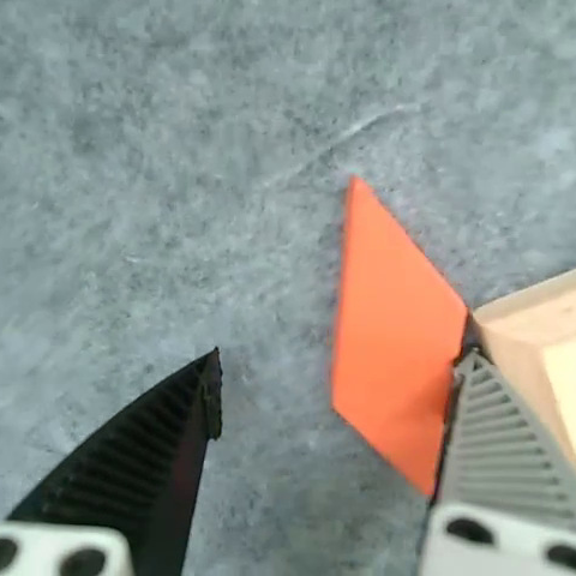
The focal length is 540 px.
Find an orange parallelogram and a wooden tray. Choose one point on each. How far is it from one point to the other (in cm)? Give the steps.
Orange parallelogram: pixel (390, 325), depth: about 11.1 cm
Wooden tray: pixel (540, 317), depth: about 10.8 cm
Offset across the image: about 2.9 cm
Depth offset = 11.1 - 10.8 = 0.3 cm
Distance = sqrt(offset across the image^2 + depth offset^2) = sqrt(2.9^2 + 0.3^2) = 2.9 cm
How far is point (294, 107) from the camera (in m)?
0.106
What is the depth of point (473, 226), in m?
0.112
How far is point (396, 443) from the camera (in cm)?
12.0
